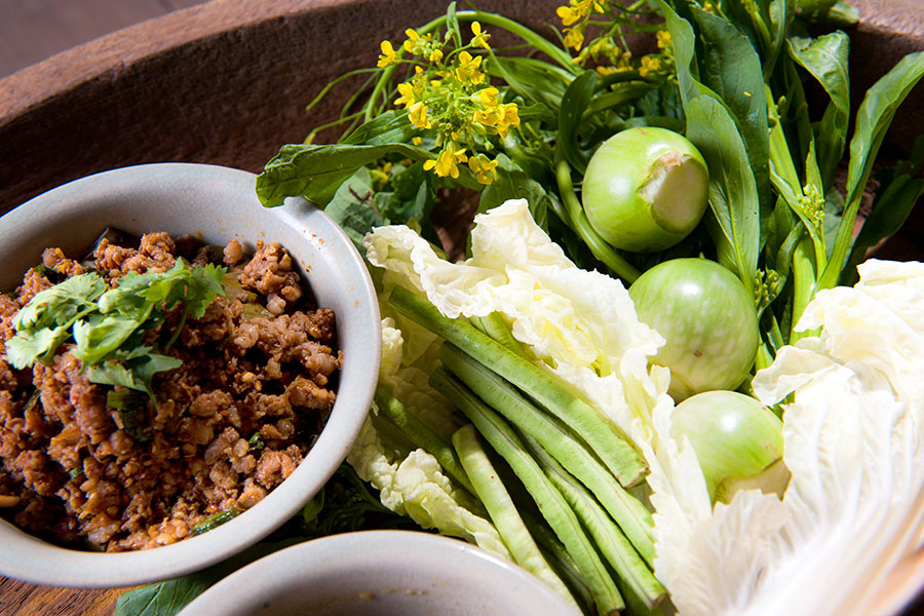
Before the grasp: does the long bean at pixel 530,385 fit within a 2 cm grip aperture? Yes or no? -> Yes.
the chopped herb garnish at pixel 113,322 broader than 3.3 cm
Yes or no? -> Yes.
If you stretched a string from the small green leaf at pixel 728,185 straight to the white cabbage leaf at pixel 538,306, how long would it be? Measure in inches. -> Roughly 3.4 in.
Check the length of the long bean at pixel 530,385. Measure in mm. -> Roughly 103 mm.
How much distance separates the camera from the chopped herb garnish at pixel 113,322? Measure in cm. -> Roughly 27.3 cm.
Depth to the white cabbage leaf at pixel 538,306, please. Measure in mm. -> Roughly 328 mm.
